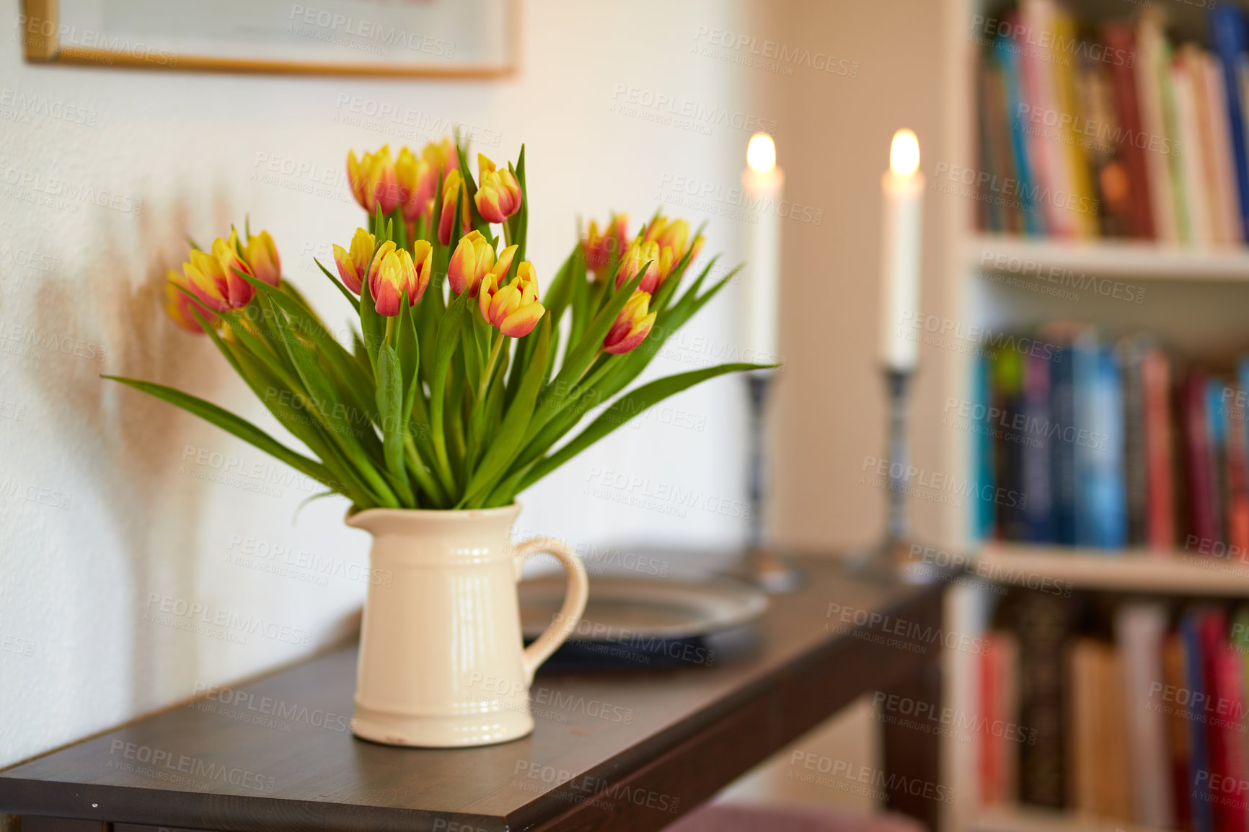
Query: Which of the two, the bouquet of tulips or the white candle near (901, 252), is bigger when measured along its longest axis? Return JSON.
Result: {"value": "bouquet of tulips"}
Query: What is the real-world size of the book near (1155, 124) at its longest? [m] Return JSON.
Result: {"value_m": 0.26}
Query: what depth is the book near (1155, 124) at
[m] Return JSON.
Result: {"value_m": 2.12}
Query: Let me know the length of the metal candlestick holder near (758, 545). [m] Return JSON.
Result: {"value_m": 0.21}
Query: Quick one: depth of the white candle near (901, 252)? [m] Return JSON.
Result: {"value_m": 1.86}
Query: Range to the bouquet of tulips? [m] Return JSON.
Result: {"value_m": 1.22}
